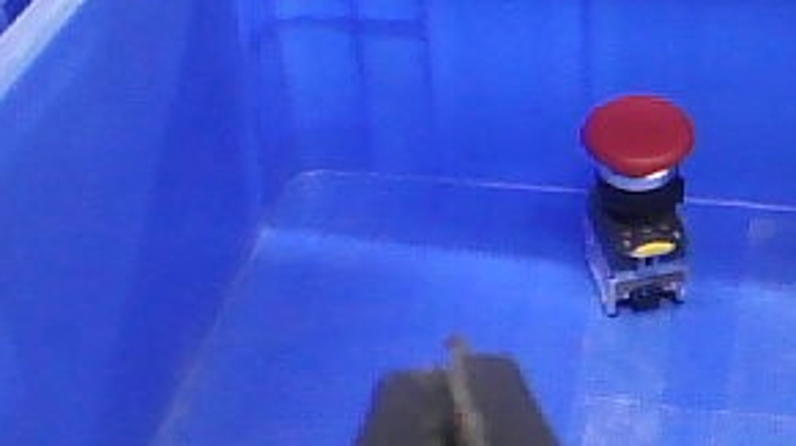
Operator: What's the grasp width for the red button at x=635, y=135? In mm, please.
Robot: In reality, the red button at x=635, y=135 is 38 millimeters wide.
